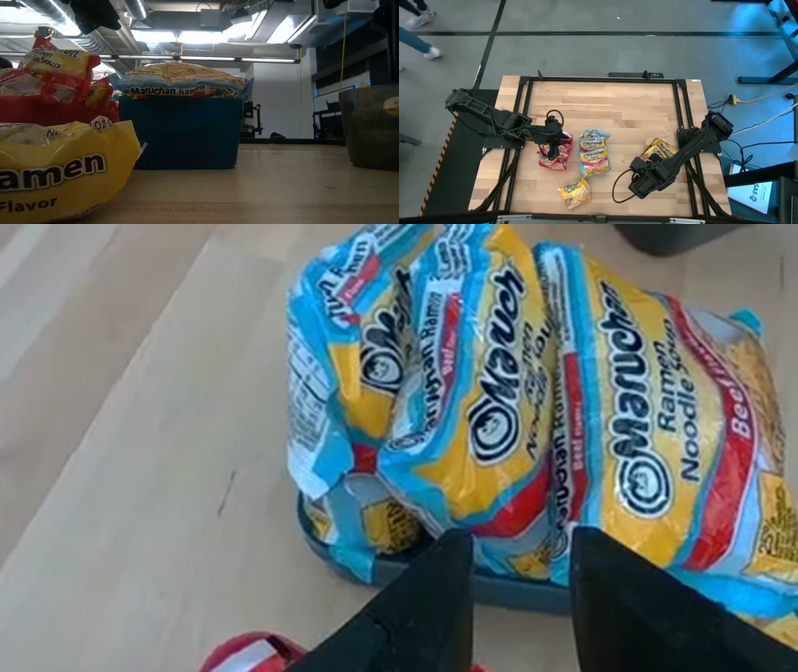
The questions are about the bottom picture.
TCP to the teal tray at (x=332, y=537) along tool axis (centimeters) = 12.0
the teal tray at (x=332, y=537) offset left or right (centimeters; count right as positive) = -5.6
